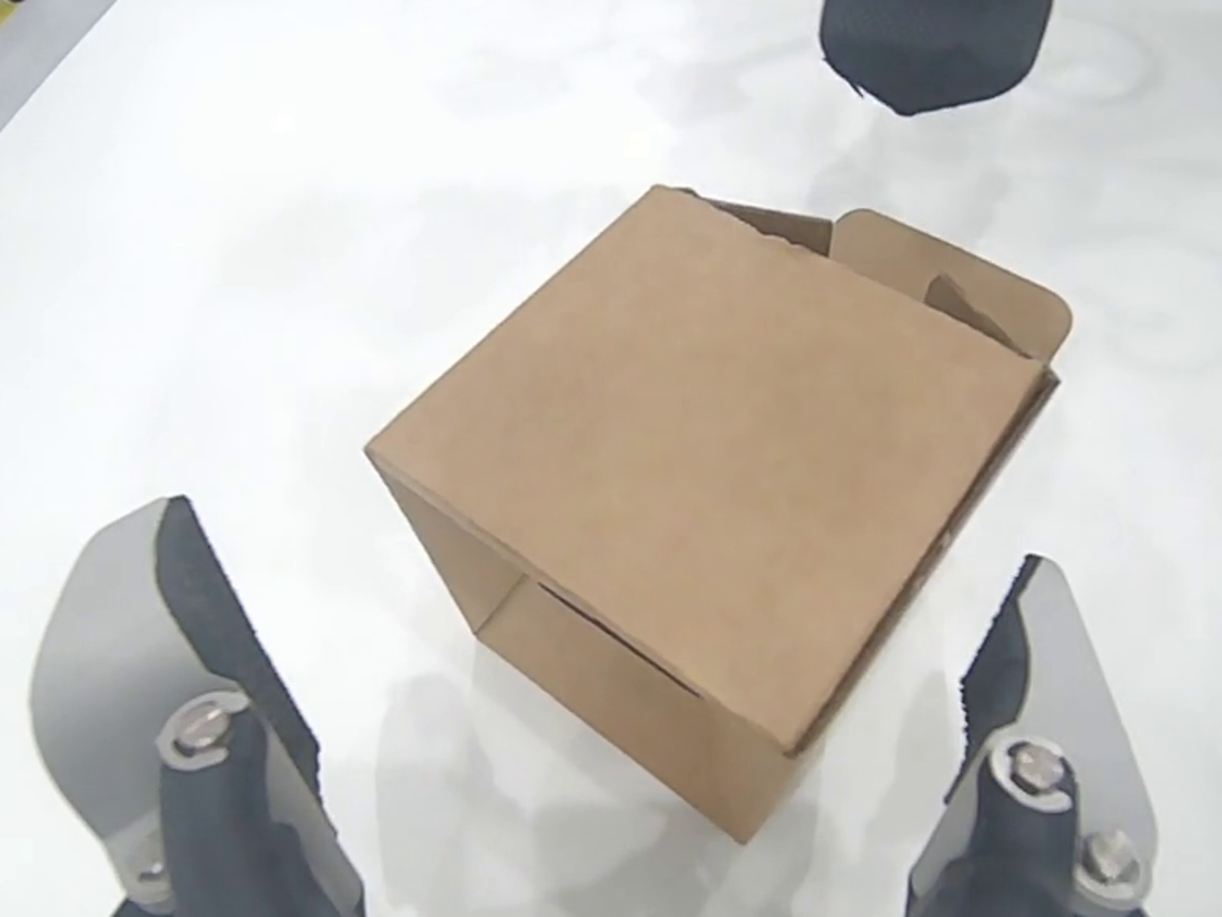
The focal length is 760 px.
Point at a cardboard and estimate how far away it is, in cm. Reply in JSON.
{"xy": [684, 490], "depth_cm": 10.9}
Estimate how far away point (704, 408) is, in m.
0.12
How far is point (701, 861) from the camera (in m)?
0.16
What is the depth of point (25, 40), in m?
1.70
